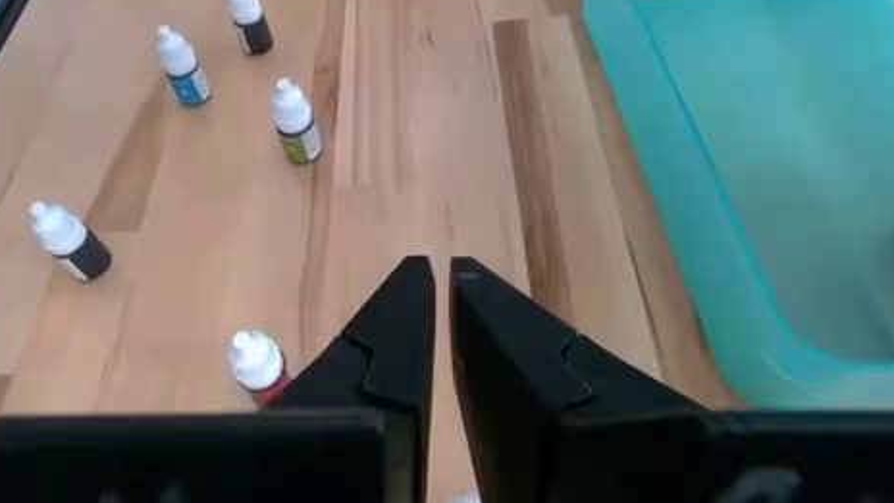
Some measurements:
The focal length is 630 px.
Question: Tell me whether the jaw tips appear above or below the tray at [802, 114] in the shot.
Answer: below

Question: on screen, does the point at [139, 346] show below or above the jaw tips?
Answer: below

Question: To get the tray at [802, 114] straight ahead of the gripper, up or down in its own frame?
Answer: down

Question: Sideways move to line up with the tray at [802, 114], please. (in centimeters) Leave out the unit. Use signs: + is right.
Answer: 19.1

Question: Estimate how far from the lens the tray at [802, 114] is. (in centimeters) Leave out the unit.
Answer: 30.2

